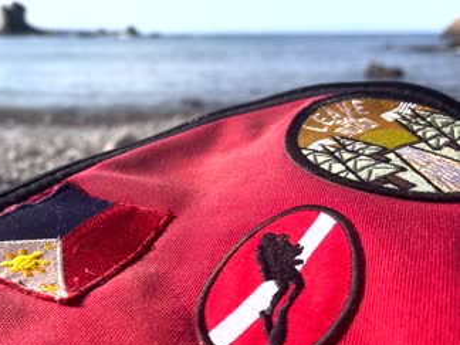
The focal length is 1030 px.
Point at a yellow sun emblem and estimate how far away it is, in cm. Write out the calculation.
Position in the image: (26, 263)
Endpoints: (2, 261), (50, 263)
Span in the image = √((50 − 2)² + (263 − 261)²) = 48 px
True span ≈ 1.9 cm
Distance from the camera = focal length × true span / span in the image = 1030 × 1.9 / 48 = 40.8 cm
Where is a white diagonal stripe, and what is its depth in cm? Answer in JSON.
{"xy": [267, 290], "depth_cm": 37.5}
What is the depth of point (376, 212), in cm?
38.7
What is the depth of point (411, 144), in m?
0.438
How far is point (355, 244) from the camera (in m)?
0.373
